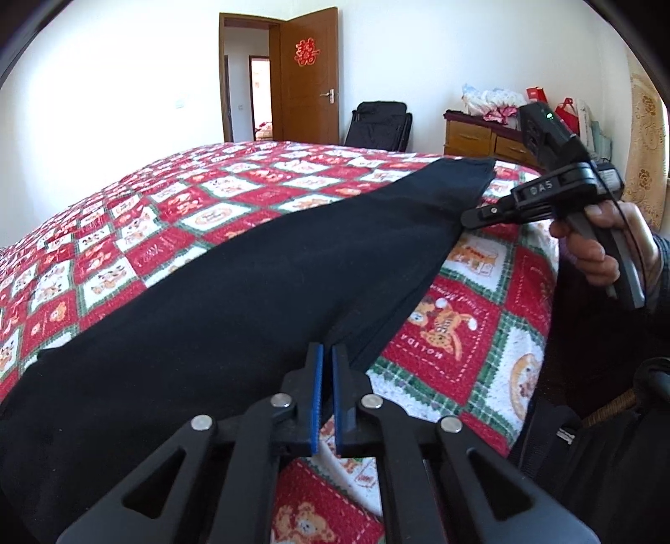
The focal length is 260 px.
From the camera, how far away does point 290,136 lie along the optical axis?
2.62 m

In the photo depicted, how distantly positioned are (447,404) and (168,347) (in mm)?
162

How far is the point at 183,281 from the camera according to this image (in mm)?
161

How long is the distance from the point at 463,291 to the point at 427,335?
5.8 cm

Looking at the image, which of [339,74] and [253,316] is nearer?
[253,316]

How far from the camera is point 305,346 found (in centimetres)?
13.2

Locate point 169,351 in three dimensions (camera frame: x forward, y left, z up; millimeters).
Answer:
(119, 87, -36)

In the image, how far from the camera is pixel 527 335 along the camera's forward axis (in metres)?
0.15

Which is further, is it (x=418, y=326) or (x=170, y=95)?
(x=170, y=95)

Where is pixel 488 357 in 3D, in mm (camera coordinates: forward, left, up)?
(146, -111, -50)

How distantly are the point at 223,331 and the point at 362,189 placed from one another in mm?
320

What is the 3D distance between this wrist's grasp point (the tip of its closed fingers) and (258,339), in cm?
3.7

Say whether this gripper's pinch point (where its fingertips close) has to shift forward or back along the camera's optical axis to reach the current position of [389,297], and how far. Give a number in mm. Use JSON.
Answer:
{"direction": "forward", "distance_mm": 37}

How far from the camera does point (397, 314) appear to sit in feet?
0.54

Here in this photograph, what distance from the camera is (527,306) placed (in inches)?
6.68

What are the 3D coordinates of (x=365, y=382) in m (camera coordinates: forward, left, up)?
(0.091, -0.014, -0.037)

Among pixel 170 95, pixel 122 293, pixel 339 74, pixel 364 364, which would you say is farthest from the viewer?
pixel 339 74

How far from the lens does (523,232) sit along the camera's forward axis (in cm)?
22.6

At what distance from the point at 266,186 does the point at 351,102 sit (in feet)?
7.72

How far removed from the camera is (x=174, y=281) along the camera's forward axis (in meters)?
0.16

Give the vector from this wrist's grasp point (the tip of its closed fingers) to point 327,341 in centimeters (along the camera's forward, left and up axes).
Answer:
(0.4, 0.0, 0.5)

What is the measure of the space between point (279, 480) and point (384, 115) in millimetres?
2467

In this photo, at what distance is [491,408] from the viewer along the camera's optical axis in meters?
0.12

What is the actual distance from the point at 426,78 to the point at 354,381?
240.6 centimetres

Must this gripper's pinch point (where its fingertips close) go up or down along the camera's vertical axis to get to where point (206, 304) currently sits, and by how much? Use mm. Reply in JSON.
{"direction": "up", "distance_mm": 23}

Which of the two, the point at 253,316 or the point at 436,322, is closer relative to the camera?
the point at 253,316

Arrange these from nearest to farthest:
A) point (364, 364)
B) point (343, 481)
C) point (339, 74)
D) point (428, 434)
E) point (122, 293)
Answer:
1. point (428, 434)
2. point (343, 481)
3. point (364, 364)
4. point (122, 293)
5. point (339, 74)
